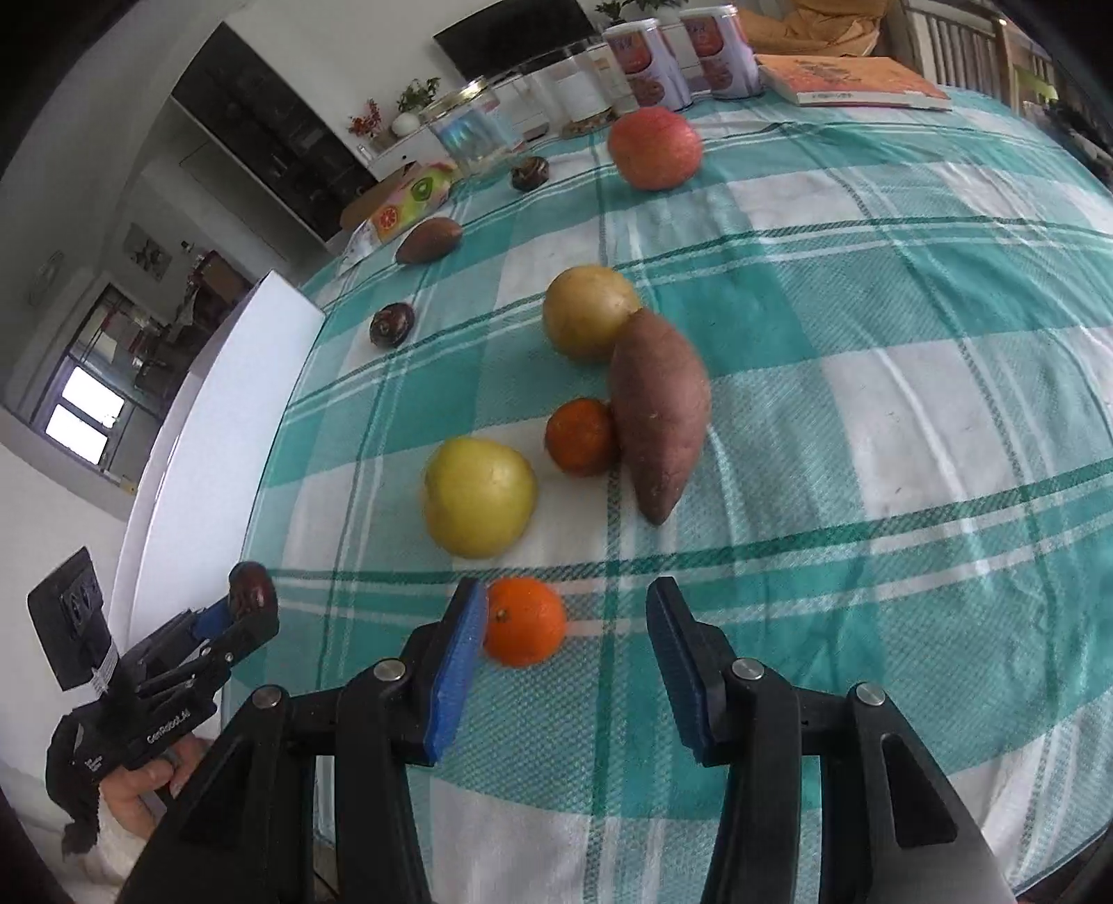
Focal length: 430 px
In this image, is the sweet potato near (x=659, y=377) narrower than 0.9 inches?
(A) Yes
(B) No
B

Depth estimate for the dark fruit near (x=391, y=325), please.
(A) 20 inches
(B) 33 inches
(C) 12 inches
C

how far the dark fruit near (x=391, y=325) from the sweet potato near (x=659, y=377)
(A) 5 inches
(B) 10 inches
B

